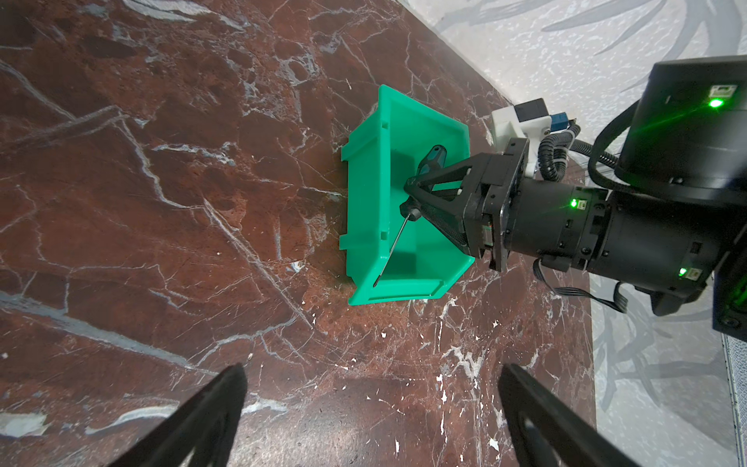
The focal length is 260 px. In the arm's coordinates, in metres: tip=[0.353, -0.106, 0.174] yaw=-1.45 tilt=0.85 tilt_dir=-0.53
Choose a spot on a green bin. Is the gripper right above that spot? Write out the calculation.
Green bin: at (426, 129)
Going straight down, the gripper lands at: (262, 324)
Offset right in the picture ~ 0.136 m
Offset up in the picture ~ 0.181 m
Picture right, in the arm's axes = (cos(yaw), sin(yaw)) = (cos(-1.45), sin(-1.45)) = (0.121, -0.993)
Picture up, in the arm's axes = (-sin(yaw), cos(yaw)) = (0.993, 0.121)
Move = offset right * picture right + offset up * picture up = 0.136 * (0.121, -0.993) + 0.181 * (0.993, 0.121) = (0.196, -0.113) m
Goal = tip + move = (0.353, -0.106) + (0.196, -0.113) = (0.549, -0.219) m
Distance to move = sqrt(0.196**2 + (-0.113)**2) = 0.226 m
Lined up (within 0.02 m)? 0.226 >= 0.02, so no
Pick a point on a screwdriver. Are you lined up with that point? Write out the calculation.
Screwdriver: at (434, 159)
Going straight down, the gripper lands at: (262, 324)
Offset right in the picture ~ 0.142 m
Offset up in the picture ~ 0.149 m
Picture right, in the arm's axes = (cos(yaw), sin(yaw)) = (cos(-1.45), sin(-1.45)) = (0.121, -0.993)
Picture up, in the arm's axes = (-sin(yaw), cos(yaw)) = (0.993, 0.121)
Move = offset right * picture right + offset up * picture up = 0.142 * (0.121, -0.993) + 0.149 * (0.993, 0.121) = (0.165, -0.123) m
Goal = tip + move = (0.353, -0.106) + (0.165, -0.123) = (0.518, -0.229) m
Distance to move = sqrt(0.165**2 + (-0.123)**2) = 0.206 m
Lined up (within 0.02 m)? 0.206 >= 0.02, so no
